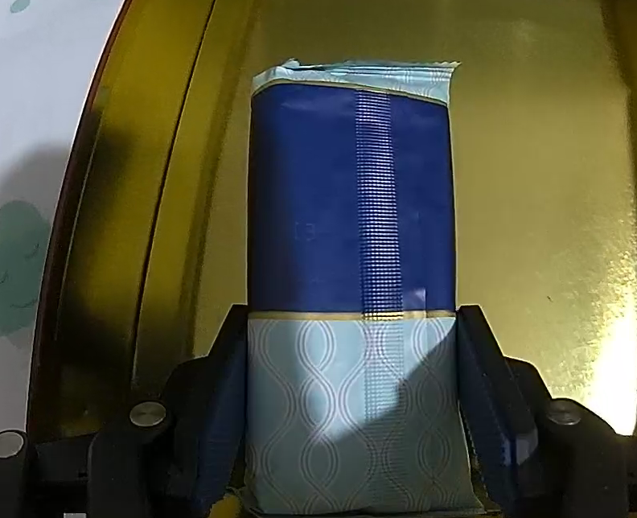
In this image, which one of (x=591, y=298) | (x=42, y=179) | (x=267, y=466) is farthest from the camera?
(x=42, y=179)

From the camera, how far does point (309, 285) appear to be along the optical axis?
0.101m

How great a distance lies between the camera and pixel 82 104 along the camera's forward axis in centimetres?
16.2

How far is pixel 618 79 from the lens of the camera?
0.141 meters

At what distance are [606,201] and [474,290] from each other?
5.2 centimetres

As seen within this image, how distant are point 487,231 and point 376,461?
0.238 ft

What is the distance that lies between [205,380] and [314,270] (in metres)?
0.031

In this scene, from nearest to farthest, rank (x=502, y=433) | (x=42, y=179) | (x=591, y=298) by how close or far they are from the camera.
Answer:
1. (x=502, y=433)
2. (x=591, y=298)
3. (x=42, y=179)

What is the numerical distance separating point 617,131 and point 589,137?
11 mm

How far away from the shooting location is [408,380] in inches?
3.92

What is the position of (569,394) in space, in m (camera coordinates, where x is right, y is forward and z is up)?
(0.069, 0.123, -0.040)

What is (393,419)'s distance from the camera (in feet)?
0.323

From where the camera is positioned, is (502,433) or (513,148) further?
(513,148)

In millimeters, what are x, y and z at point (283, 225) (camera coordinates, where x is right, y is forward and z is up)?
(-7, 102, 7)

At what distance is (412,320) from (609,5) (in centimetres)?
14.9

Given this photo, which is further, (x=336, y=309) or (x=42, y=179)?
(x=42, y=179)

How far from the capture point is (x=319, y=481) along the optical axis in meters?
0.097

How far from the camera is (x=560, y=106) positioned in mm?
141

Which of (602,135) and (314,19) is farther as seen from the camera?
(314,19)

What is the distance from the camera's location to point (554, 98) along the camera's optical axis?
14.2cm

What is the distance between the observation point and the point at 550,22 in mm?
148

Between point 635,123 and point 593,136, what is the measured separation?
0.062ft

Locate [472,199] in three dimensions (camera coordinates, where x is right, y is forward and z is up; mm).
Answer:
(44, 138, 17)
